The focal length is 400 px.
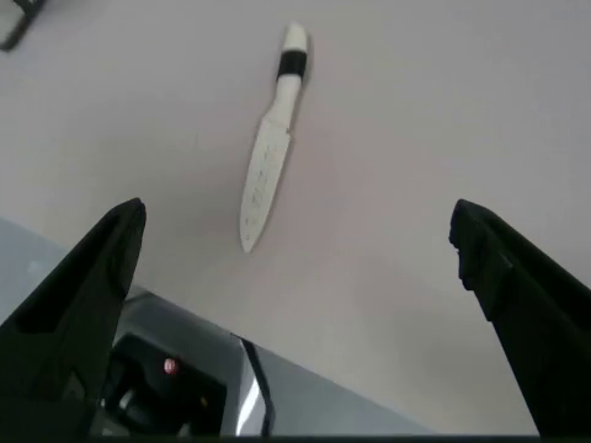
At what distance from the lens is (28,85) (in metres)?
0.37

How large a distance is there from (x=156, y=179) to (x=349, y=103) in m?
0.17

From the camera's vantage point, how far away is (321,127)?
0.33 metres

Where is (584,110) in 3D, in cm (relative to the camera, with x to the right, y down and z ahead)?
(21.7, -8.4, 31.4)

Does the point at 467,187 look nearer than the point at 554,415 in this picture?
No

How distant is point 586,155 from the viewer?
1.003 ft

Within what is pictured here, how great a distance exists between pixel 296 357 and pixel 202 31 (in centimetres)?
29.9

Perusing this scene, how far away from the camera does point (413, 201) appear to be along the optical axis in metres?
0.31

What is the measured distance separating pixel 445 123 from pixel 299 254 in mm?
154

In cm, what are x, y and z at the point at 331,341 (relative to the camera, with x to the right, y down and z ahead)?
(2.6, 8.7, 29.5)

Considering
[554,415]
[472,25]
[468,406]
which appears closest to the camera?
[554,415]

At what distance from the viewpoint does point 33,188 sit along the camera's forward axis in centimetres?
35.2

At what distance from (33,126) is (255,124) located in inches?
8.43

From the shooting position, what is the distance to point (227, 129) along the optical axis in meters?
0.34

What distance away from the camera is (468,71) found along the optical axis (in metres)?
0.33

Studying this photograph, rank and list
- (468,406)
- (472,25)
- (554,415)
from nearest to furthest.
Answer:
(554,415), (468,406), (472,25)

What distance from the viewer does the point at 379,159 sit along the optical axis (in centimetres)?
32.2

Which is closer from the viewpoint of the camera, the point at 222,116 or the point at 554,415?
the point at 554,415

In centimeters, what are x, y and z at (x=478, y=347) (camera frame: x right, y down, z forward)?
(12.5, 8.7, 28.4)

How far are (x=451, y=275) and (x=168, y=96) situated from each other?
11.01 inches

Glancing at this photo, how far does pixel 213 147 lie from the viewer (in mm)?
341

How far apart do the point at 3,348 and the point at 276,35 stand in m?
0.35

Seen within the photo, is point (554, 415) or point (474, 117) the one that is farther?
point (474, 117)
